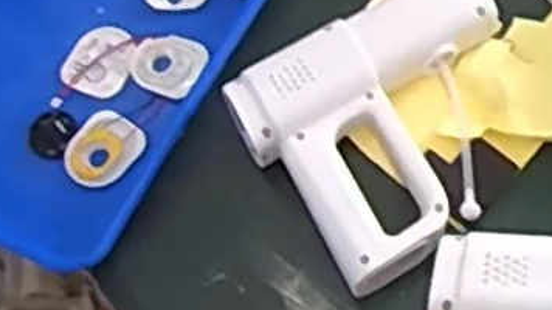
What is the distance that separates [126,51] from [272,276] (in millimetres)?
226

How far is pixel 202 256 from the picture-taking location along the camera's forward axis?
2.491 ft

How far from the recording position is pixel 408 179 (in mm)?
728

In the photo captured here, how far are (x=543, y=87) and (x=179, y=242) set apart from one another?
0.992 ft

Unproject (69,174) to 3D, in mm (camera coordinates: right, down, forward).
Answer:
(-158, 15, 805)

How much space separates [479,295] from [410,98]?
0.199 metres

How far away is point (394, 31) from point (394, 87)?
4.7cm

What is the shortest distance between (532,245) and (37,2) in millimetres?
470

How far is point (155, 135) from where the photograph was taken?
2.621ft

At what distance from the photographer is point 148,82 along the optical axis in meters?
0.821

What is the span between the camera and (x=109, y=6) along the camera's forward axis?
0.867 metres

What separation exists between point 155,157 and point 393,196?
183 millimetres

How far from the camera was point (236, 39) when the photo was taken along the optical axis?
0.809m

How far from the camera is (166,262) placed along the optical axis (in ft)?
2.492

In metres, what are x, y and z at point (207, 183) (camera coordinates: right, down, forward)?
(-0.051, 0.021, 0.769)

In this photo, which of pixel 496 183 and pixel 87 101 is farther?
pixel 87 101

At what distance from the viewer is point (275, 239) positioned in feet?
2.482

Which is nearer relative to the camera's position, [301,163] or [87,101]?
[301,163]

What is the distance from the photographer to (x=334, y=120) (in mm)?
742

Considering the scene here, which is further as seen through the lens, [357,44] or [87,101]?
[87,101]

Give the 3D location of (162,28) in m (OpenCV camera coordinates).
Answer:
(-0.093, -0.105, 0.851)
